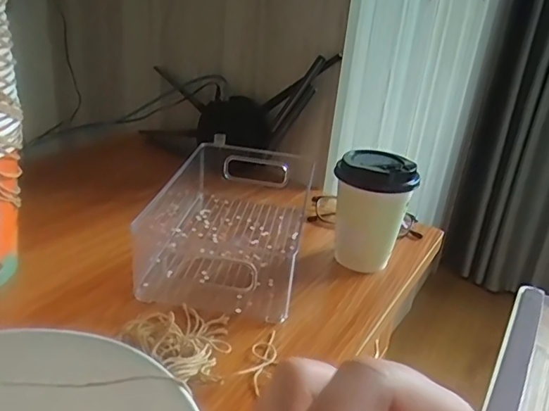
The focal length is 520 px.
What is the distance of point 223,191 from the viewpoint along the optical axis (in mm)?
696

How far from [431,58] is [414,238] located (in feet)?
2.024

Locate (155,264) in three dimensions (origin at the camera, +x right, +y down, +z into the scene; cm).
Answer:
(-12.0, 6.0, 52.4)

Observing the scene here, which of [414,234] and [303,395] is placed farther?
[414,234]

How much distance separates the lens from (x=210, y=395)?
38.6 centimetres

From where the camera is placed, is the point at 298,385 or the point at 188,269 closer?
the point at 298,385

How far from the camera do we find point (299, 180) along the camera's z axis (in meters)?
0.757

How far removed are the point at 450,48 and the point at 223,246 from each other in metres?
0.915

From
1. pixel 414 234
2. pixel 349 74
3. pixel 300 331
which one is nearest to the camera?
pixel 300 331

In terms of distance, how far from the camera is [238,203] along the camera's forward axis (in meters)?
0.669

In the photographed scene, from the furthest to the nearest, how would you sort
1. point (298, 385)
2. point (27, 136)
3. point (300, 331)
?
point (27, 136) → point (300, 331) → point (298, 385)

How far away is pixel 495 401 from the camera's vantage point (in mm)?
1245

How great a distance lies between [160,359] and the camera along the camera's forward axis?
1.307 feet

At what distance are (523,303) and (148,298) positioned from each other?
982mm

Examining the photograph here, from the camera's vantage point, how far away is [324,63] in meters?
0.688

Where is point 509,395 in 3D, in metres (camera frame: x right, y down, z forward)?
(0.563, 0.453, 1.232)

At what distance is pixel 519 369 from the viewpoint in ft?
3.959

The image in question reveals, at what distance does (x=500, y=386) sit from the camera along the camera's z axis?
1237mm

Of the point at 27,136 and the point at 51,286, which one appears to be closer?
the point at 51,286

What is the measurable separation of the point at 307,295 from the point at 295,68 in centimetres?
34.9

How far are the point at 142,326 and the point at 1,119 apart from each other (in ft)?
0.672

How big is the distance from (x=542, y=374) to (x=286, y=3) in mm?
762

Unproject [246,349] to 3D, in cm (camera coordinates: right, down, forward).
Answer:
(-2.3, 12.1, 43.4)
